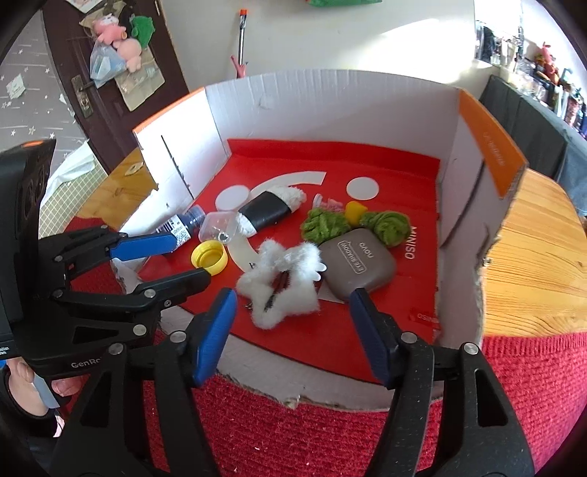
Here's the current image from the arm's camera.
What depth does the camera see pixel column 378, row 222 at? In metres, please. 0.158 metres
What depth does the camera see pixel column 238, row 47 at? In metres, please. 0.946 metres
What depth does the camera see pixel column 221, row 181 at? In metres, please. 0.264 metres
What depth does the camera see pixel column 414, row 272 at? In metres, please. 0.151 metres
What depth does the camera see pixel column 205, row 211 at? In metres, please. 0.235 metres
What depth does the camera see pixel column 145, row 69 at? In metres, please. 0.870 metres
